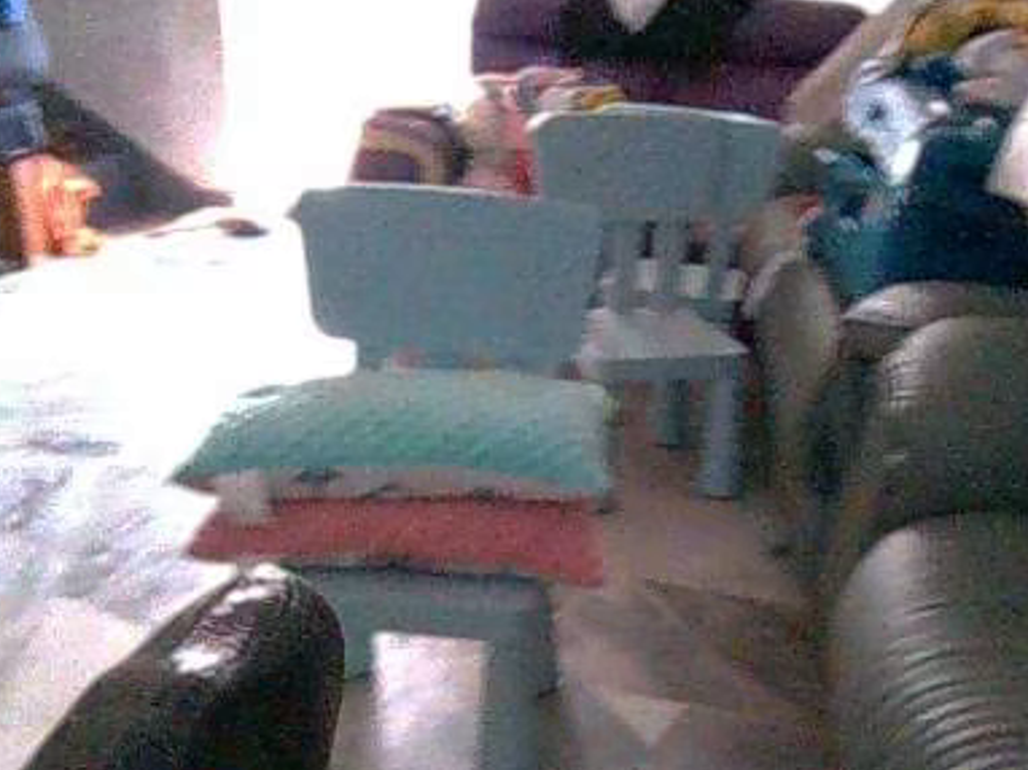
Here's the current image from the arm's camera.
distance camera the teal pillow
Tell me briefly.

Maybe 112.4 centimeters.

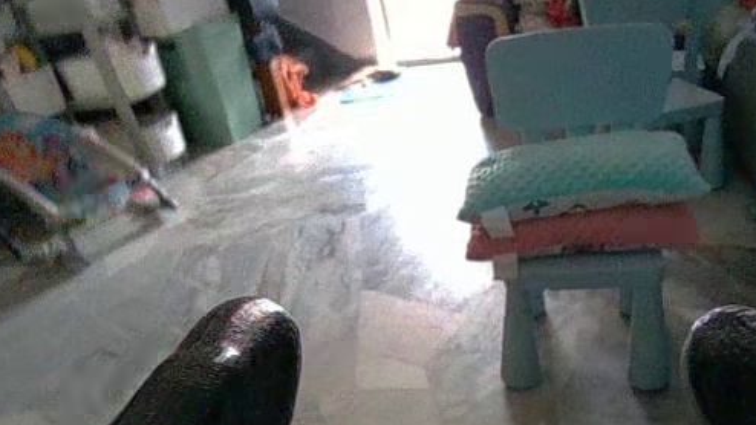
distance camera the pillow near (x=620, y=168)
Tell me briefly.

Maybe 110.8 centimeters.

